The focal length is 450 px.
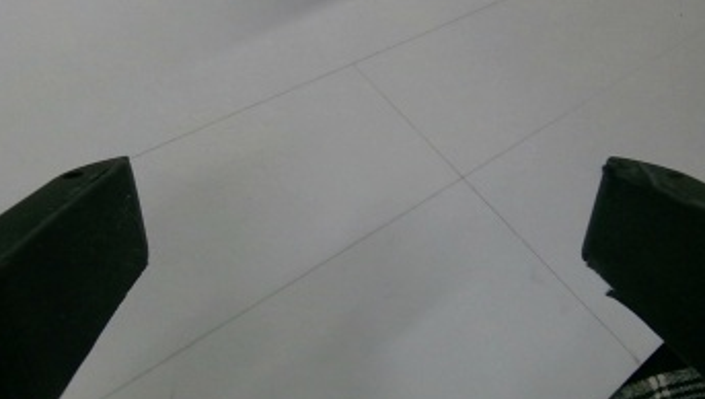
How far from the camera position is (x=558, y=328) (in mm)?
187

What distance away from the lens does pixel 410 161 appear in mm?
224

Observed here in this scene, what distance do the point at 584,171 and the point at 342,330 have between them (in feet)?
0.50

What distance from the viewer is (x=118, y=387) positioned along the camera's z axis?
0.15 meters

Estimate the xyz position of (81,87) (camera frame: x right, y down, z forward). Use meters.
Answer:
(-0.140, -0.058, 0.225)

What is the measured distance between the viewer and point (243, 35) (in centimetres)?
26.0

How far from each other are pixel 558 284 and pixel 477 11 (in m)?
0.19

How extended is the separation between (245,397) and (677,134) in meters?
0.27

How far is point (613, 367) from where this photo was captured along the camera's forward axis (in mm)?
181

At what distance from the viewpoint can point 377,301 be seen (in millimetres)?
183

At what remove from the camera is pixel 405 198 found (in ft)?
0.70

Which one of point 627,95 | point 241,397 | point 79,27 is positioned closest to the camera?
point 241,397

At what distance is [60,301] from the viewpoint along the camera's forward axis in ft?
0.21

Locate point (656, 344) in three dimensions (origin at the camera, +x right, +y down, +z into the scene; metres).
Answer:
(0.127, 0.061, 0.189)

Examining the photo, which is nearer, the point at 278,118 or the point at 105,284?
the point at 105,284

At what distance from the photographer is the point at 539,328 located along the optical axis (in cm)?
18.6

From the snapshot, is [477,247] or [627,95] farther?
[627,95]

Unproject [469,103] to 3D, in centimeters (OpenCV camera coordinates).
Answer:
(6.4, -5.3, 25.1)

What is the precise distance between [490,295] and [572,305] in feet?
0.12

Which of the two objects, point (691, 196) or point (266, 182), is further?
point (266, 182)

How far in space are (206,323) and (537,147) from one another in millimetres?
186

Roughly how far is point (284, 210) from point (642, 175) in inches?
5.75

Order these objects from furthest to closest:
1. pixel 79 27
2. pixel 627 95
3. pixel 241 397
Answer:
pixel 627 95, pixel 79 27, pixel 241 397
